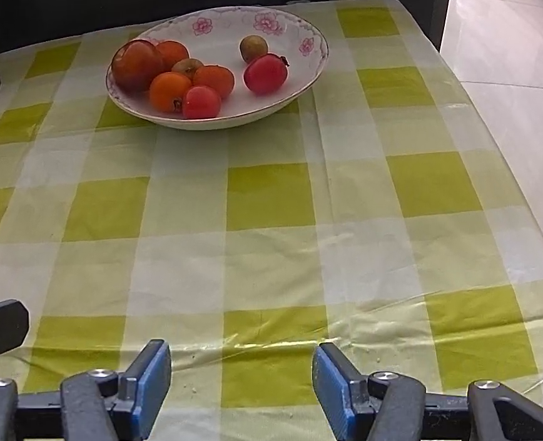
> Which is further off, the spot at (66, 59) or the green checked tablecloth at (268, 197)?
the spot at (66, 59)
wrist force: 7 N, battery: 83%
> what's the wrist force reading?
The wrist force reads 7 N.
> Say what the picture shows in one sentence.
A bowl of mixed fruit sits at the far end of a table with a green and white checked cloth, with dark gripper fingers at the bottom edge.
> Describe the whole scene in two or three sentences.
A table is covered with a shiny green and white checked cloth, and most of it is empty. Near the far edge is a white bowl with pink flowers, holding red, orange and brownish fruit. Dark gripper parts show along the bottom, and there's pale floor at the top right.
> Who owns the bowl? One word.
Unknown
